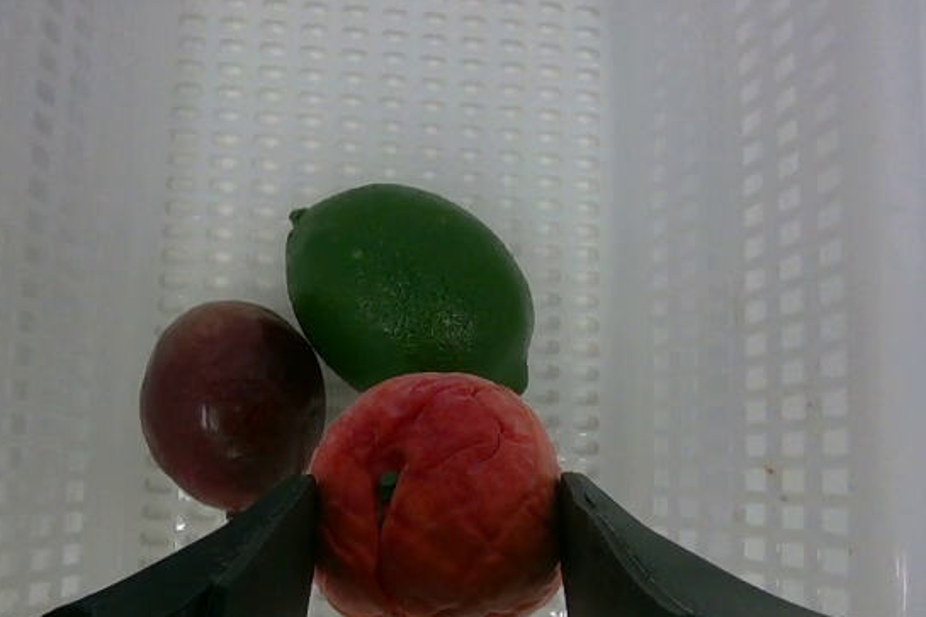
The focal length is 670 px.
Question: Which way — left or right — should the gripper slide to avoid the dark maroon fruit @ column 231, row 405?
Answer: right

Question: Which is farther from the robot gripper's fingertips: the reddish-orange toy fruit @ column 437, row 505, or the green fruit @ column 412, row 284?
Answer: green fruit

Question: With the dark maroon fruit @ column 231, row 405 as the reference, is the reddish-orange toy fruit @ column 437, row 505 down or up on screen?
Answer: down

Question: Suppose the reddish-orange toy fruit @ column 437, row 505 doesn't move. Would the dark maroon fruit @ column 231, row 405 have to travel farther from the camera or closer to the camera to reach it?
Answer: closer

